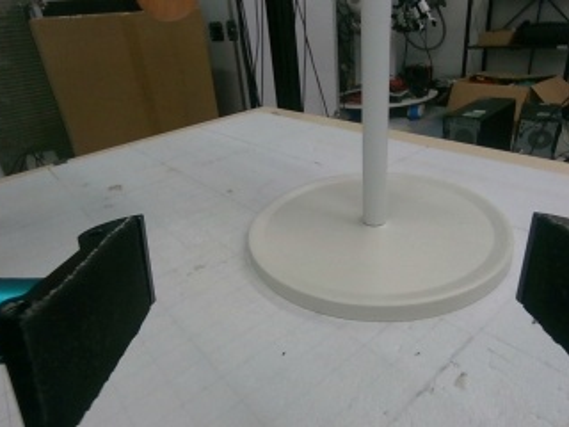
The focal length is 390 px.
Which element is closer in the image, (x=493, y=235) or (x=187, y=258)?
(x=493, y=235)

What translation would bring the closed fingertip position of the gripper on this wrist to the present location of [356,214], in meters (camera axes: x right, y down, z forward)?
(0.051, -0.006, 0.221)

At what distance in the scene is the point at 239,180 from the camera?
45.9cm

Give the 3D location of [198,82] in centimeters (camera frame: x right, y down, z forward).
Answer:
(-39.0, -59.3, 175.8)

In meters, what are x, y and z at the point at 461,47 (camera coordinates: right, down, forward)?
(1.577, -1.482, 3.386)

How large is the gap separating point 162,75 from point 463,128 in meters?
1.366

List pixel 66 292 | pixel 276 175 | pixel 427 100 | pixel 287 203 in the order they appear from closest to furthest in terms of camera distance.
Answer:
pixel 66 292 < pixel 287 203 < pixel 276 175 < pixel 427 100

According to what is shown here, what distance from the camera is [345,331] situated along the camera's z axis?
0.229m

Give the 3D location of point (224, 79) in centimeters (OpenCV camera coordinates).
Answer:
(-37.1, -84.2, 242.7)

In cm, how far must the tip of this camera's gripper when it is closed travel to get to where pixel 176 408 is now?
14.1

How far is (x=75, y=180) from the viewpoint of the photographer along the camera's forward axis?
523mm

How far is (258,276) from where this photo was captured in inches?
11.35

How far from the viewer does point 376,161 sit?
287 millimetres

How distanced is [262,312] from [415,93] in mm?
3400

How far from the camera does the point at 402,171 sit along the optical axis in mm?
432

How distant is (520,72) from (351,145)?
3.435m

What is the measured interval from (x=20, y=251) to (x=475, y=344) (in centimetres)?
38.5

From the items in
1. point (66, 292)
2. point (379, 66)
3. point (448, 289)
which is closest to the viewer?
point (66, 292)

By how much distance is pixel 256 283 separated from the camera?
0.280 m

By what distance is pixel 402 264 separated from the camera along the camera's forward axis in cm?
26.3

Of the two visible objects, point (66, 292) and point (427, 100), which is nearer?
point (66, 292)

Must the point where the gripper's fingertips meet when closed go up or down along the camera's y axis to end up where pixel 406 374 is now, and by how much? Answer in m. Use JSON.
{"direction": "down", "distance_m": 0.077}

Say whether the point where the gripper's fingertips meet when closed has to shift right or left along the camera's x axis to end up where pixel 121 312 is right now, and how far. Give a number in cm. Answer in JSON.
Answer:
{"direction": "left", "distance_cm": 4.6}

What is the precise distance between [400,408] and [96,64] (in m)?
1.695

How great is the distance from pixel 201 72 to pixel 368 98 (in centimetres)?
163.9

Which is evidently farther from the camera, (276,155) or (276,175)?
(276,155)

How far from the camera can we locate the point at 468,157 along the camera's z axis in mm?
450
